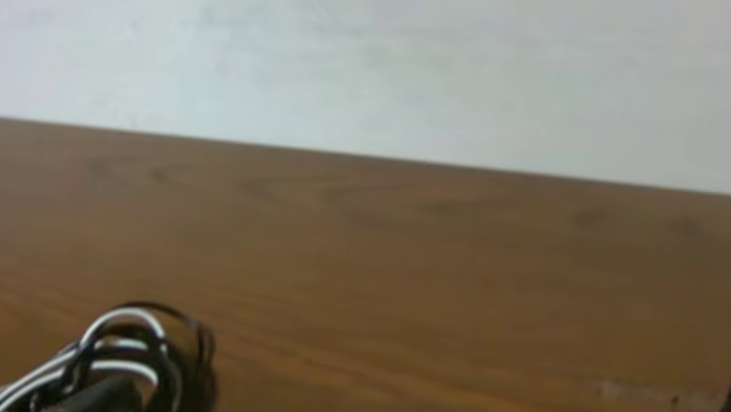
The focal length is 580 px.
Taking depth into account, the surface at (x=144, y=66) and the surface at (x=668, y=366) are 63.4 cm apart.
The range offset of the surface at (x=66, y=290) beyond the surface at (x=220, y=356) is 7.4 cm.
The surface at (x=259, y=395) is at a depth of 34.0 cm.
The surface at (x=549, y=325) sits 37.6 cm from the camera.
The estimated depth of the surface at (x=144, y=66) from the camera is 70.5 cm.
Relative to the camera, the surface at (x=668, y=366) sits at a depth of 33.4 cm.
